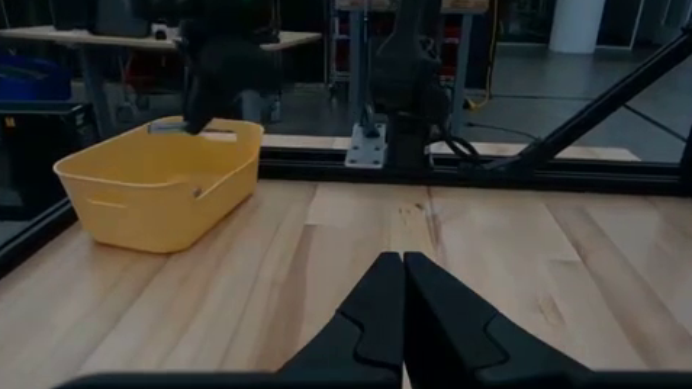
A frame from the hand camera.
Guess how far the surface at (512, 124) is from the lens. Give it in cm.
331.4 cm.
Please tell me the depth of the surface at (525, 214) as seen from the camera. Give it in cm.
53.5 cm.
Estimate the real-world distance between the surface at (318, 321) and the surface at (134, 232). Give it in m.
0.204 m.
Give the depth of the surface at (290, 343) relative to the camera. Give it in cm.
34.4 cm.
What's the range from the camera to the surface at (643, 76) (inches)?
20.9 in.
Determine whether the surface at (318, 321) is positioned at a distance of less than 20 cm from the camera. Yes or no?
No.
